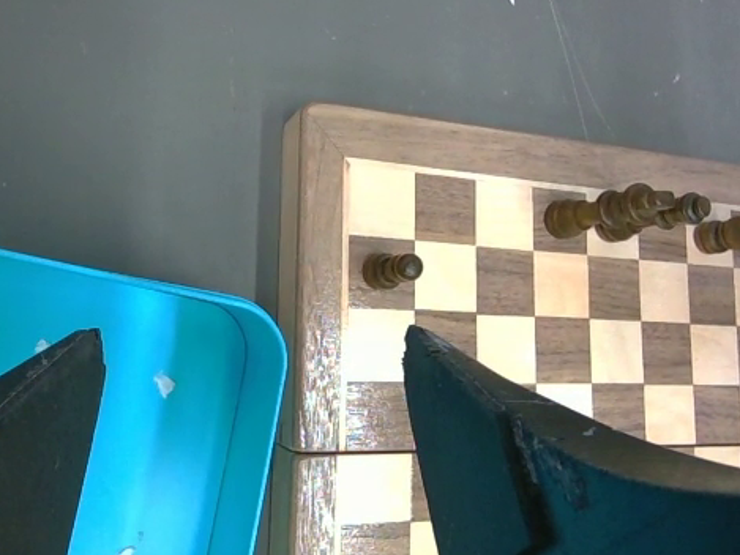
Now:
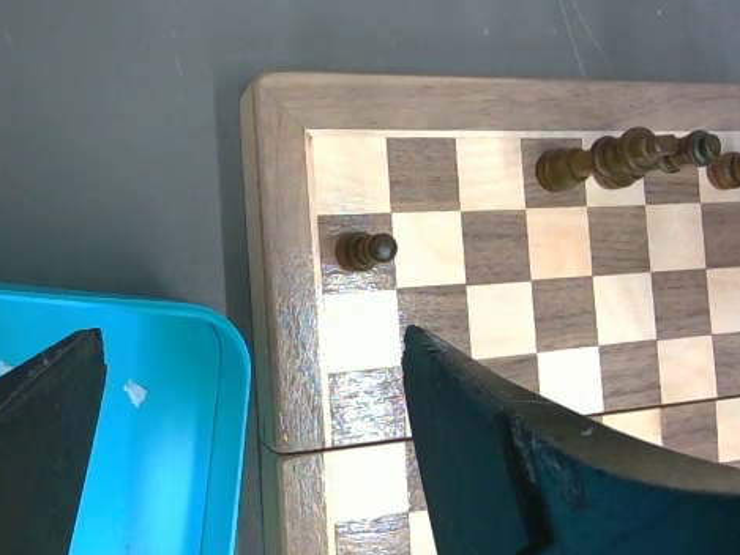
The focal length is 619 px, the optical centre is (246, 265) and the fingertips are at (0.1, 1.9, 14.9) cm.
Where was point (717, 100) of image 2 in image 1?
[704, 174]
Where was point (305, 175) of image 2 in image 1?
[341, 198]
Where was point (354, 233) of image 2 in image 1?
[381, 255]
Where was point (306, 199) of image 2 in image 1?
[340, 219]
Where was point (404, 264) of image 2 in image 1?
[423, 288]
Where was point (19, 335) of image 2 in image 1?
[66, 310]
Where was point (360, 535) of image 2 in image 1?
[363, 539]
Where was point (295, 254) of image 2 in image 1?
[326, 268]
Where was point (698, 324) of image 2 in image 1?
[681, 373]
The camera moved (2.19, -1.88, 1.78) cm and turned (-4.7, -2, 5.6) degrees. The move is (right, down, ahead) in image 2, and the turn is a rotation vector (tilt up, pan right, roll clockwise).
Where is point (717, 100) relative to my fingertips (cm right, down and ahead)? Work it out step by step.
In image 1: (704, 174)
Lens distortion: small
Without the rotation = (704, 174) rotated by (4.7, 2, -5.6) degrees = (733, 70)
Disparity in y = 70 - 100 = -30 px
Pixels from centre = 70 - 265 = -195 px
Depth = (focal length * move down - pixels from centre * move ahead) / disparity = (619 * (-1.88) - (-195) * 1.78) / (-30) = (-1163.72 - (-347.1)) / (-30) = -816.62 / (-30) = 27.2 cm
Right of the camera ≈ 21.0 cm
Down from the camera ≈ -7.4 cm
From the fingertips = (right, down, depth) - fingertips = (21.0, -7.4, 27.2) - (0.1, 1.9, 14.9) = (20.9, -9.3, 12.3) cm
Would the fingertips close on that exact spot? no
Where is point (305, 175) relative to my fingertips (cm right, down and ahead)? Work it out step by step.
In image 1: (341, 198)
Lens distortion: small
Without the rotation = (341, 198) rotated by (4.7, 2, -5.6) degrees = (355, 135)
Disparity in x = 355 - 305 = 50 px
Pixels from centre = 355 - 246 = 109 px
Depth = (focal length * move right - pixels from centre * move ahead) / disparity = (619 * 2.19 - 109 * 1.78) / 50 = (1355.61 - 194.02) / 50 = 1161.59 / 50 = 23.2 cm
Right of the camera = (x - centre x) * depth / focal length = (305 - 246) * 23.2 / 619 = 2.2 cm
Down from the camera = (y - centre y) * depth / focal length = (175 - 265) * 23.2 / 619 = -3.4 cm
From the fingertips = (right, down, depth) - fingertips = (2.2, -3.4, 23.2) - (0.1, 1.9, 14.9) = (2.1, -5.3, 8.3) cm
Would the fingertips close on that exact spot? no
